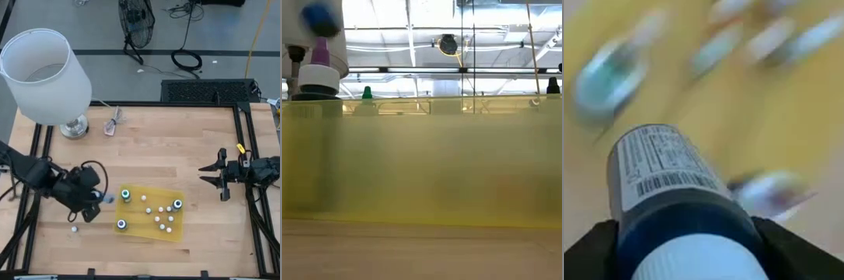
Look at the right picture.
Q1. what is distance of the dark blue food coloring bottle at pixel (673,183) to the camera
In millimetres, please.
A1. That's 98 mm.

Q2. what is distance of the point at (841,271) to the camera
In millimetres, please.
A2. That's 78 mm.

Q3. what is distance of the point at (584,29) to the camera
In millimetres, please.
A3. That's 328 mm.

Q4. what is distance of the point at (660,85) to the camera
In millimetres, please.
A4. That's 343 mm.

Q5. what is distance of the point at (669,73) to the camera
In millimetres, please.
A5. That's 349 mm.

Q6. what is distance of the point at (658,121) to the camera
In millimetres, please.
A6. That's 335 mm.

